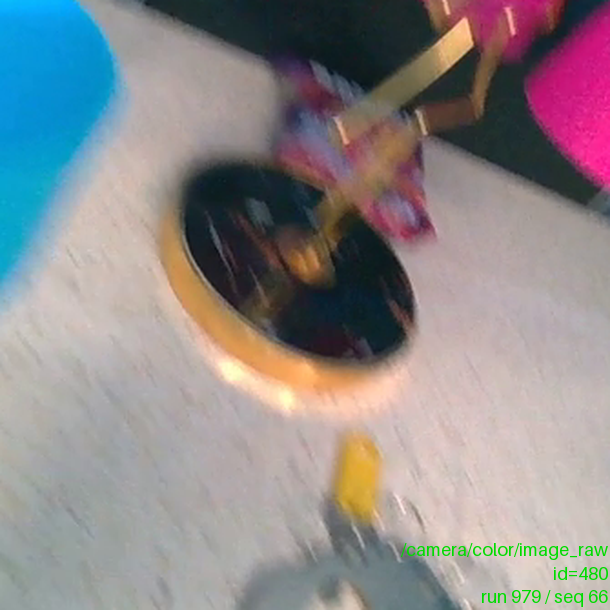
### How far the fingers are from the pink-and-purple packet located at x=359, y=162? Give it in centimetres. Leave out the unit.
41.1

